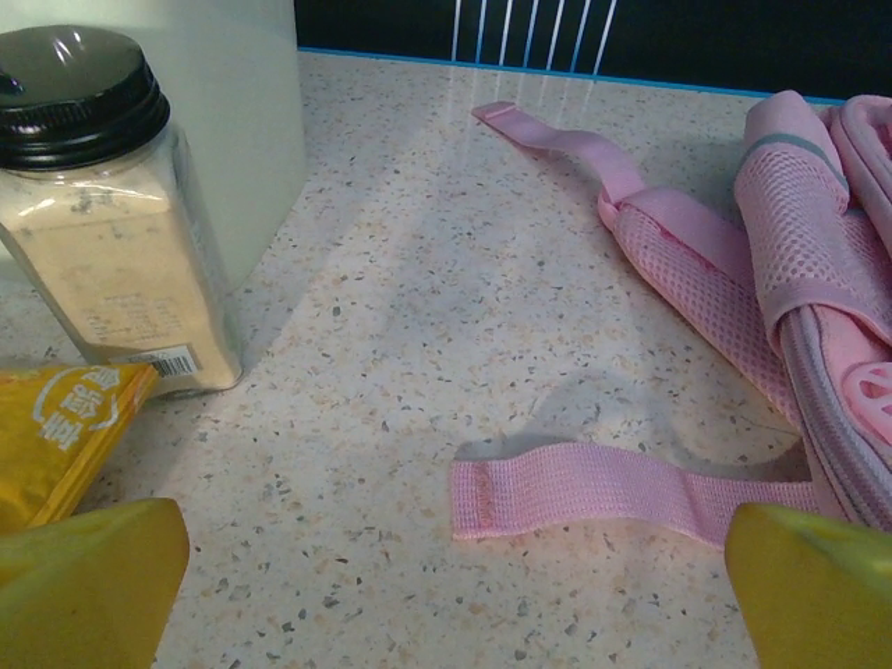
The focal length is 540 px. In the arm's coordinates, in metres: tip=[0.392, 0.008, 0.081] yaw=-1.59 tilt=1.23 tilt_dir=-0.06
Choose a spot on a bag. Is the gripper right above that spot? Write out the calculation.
Bag: at (788, 293)
Spot straight below the gripper: (427, 639)
Offset right in the image: about 0.109 m
Offset up in the image: about 0.091 m
Image right, in the arm's axes = (cos(yaw), sin(yaw)) = (cos(-1.59), sin(-1.59)) = (-0.019, -1.000)
Image up, in the arm's axes = (-sin(yaw), cos(yaw)) = (1.000, -0.019)
Move = offset right * image right + offset up * image up = 0.109 * (-0.019, -1.000) + 0.091 * (1.000, -0.019) = (0.089, -0.111) m
Goal = tip + move = (0.392, 0.008) + (0.089, -0.111) = (0.481, -0.103) m
Length of the move = sqrt(0.089^2 + (-0.111)^2) = 0.142 m
Lined up (within 0.02 m)? 0.142 >= 0.02, so no
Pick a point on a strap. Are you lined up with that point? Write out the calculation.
Strap: at (555, 484)
Spot straight below the gripper: (427, 639)
Offset right in the image: about 0.038 m
Offset up in the image: about 0.044 m
Image right, in the arm's axes = (cos(yaw), sin(yaw)) = (cos(-1.59), sin(-1.59)) = (-0.019, -1.000)
Image up, in the arm's axes = (-sin(yaw), cos(yaw)) = (1.000, -0.019)
Move = offset right * image right + offset up * image up = 0.038 * (-0.019, -1.000) + 0.044 * (1.000, -0.019) = (0.043, -0.039) m
Goal = tip + move = (0.392, 0.008) + (0.043, -0.039) = (0.435, -0.031) m
Length of the move = sqrt(0.043^2 + (-0.039)^2) = 0.058 m
Lined up (within 0.02 m)? 0.058 >= 0.02, so no
